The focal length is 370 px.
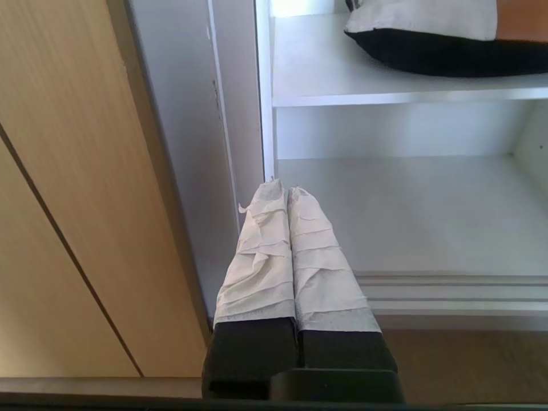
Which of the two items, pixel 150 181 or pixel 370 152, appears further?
pixel 370 152

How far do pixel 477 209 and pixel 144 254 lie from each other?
0.948 metres

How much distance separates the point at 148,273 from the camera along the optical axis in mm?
554

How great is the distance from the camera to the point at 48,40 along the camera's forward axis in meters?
0.329

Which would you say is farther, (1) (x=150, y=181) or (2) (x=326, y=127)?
(2) (x=326, y=127)

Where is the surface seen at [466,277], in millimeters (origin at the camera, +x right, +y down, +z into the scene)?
(462, 174, 928)

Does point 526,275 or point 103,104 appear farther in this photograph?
point 526,275

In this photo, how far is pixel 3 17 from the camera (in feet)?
1.036

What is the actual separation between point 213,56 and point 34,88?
21.0 cm

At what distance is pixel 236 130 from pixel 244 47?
4.63 inches

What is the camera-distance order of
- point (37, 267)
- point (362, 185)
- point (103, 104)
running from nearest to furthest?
point (103, 104)
point (37, 267)
point (362, 185)

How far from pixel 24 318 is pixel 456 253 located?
0.980 metres

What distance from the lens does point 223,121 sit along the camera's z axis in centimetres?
52.7

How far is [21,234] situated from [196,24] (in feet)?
1.219

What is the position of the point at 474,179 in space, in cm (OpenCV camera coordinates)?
(61.3, -7.9, 119.0)

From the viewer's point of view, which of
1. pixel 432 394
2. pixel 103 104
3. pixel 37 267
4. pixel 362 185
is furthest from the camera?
pixel 362 185

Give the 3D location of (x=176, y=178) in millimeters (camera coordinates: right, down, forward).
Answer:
(-154, -42, 579)

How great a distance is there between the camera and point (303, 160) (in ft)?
4.207

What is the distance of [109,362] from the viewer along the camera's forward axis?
75.7 cm

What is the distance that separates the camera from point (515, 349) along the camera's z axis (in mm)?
854

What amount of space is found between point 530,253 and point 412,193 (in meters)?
0.328

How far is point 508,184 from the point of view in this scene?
1.167 m

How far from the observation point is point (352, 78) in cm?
68.2
